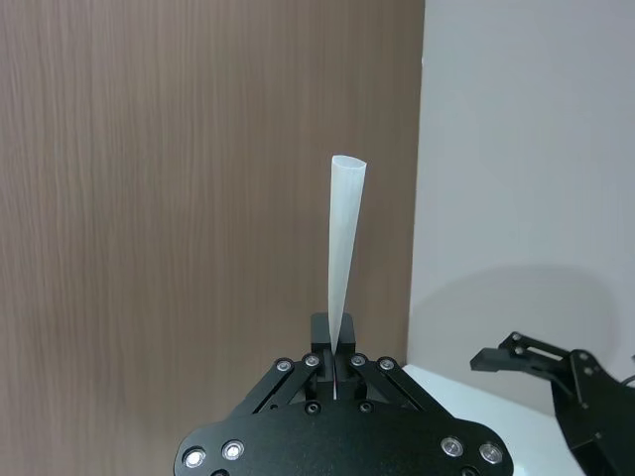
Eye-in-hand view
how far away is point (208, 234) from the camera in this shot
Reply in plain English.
Somewhere near 44.5 cm.
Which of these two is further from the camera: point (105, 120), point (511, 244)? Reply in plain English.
Point (511, 244) is the farther one.
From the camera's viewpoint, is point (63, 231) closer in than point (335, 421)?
no
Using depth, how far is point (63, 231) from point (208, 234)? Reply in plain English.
Estimated: 14.6 cm.
